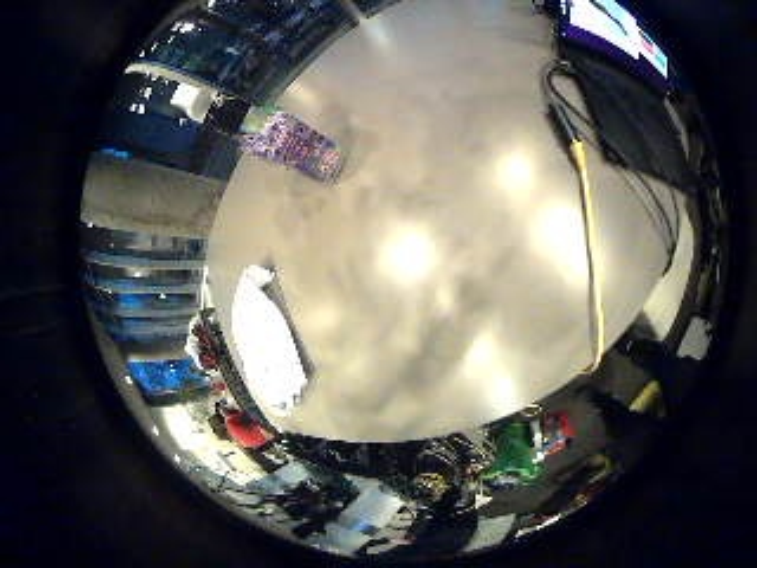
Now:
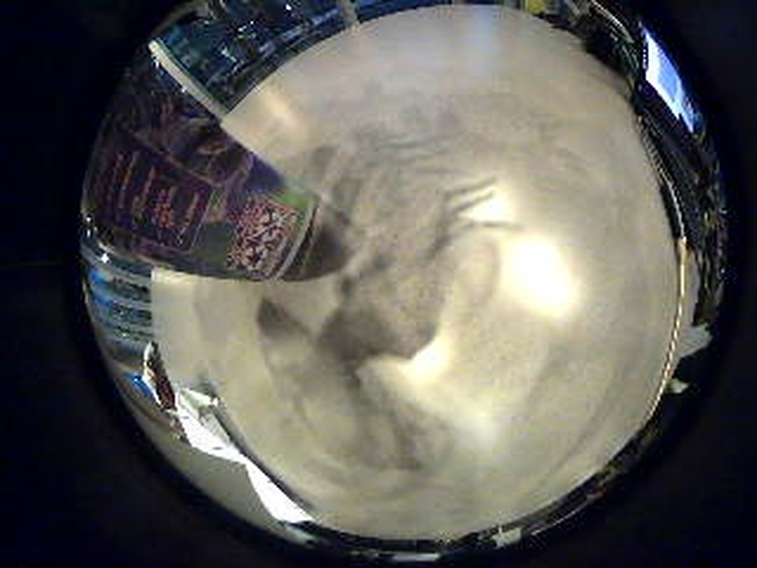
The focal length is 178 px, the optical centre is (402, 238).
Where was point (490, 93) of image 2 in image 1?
[410, 90]
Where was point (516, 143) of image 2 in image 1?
[412, 115]
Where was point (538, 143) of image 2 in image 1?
[423, 111]
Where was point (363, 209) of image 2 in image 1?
[354, 152]
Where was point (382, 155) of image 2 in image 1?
[361, 132]
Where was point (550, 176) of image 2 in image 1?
[423, 125]
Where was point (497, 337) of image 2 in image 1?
[392, 185]
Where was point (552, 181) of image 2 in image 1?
[424, 127]
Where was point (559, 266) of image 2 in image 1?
[419, 159]
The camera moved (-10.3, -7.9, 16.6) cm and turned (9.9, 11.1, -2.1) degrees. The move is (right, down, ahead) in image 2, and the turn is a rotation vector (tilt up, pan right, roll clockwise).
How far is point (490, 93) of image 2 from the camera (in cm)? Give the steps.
Match in image 1: (410, 90)
Lens distortion: too large to triangulate
Estimated depth ≈ 11.3 cm
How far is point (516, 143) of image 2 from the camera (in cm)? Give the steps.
Match in image 1: (412, 115)
Lens distortion: too large to triangulate
Estimated depth ≈ 9.6 cm
